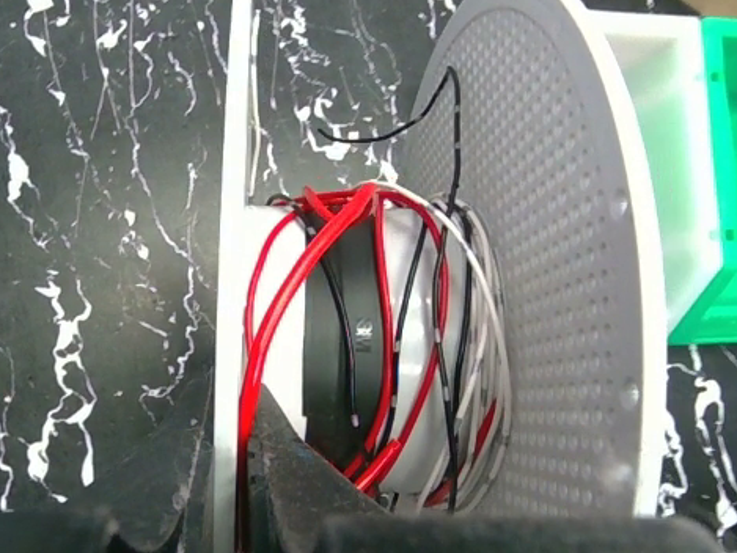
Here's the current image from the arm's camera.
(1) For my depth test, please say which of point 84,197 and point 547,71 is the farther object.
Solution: Point 84,197 is the more distant one.
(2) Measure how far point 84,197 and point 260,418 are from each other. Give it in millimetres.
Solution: It comes to 305 mm.
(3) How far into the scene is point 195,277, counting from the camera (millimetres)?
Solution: Looks like 387 mm.
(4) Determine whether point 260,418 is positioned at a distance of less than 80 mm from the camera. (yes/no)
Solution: no
